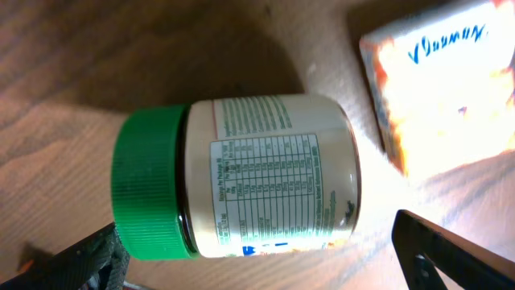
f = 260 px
Is the green lid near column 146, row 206 rightward of where the gripper currently is?
=> no
In camera terms, does the TCP go up or down to point at the green lid?
=> Go up to aim at the green lid.
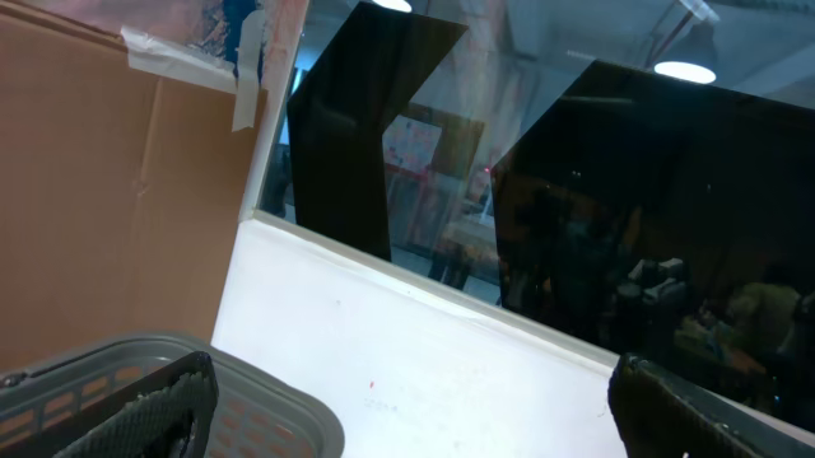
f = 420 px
Is the grey basket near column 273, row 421 rightward of where the gripper currently is?
=> no
In camera terms, does the TCP go up or down to point at the grey basket?
=> Go down to aim at the grey basket.
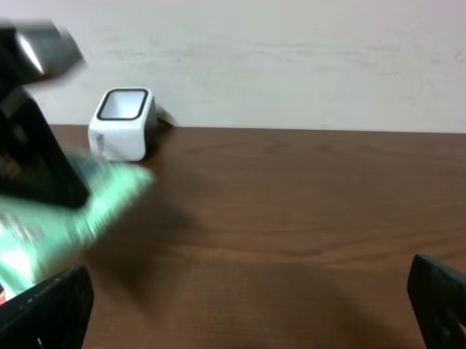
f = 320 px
Is the mint-green packet rightward of where the gripper currently is?
=> no
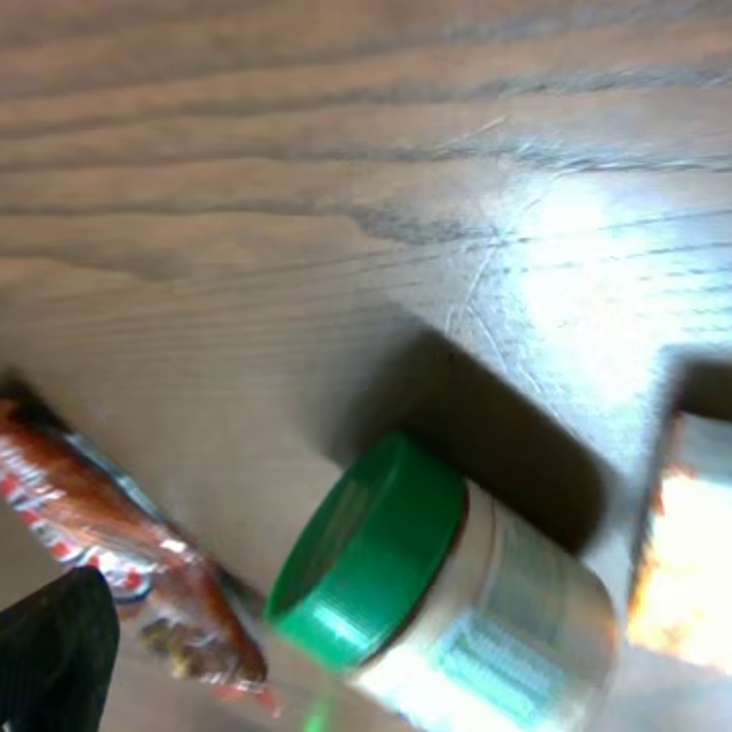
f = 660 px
Is the green lid rightward of where the gripper currently is?
=> no
